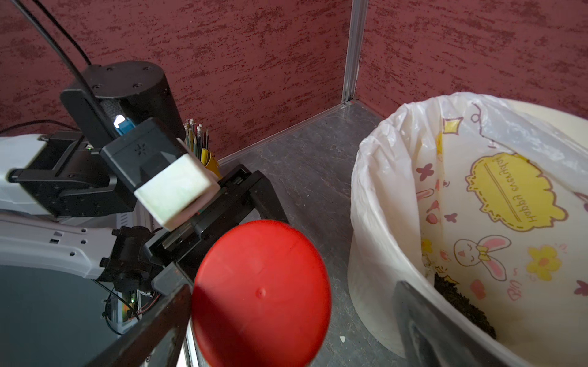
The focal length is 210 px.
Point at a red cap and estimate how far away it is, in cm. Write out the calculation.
Position in the image: (262, 288)
Endpoints: (193, 293), (330, 292)
Apparent span = sqrt((330 - 193)^2 + (293 - 292)^2) = 137 px
Actual span ≈ 6.1 cm
Depth = focal length * actual span / apparent span = 210 * 6.1 / 137 = 9.4 cm
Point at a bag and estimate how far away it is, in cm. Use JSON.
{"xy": [470, 177], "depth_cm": 26.1}
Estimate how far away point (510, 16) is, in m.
0.372
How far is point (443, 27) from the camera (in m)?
0.467
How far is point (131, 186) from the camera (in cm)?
11.4
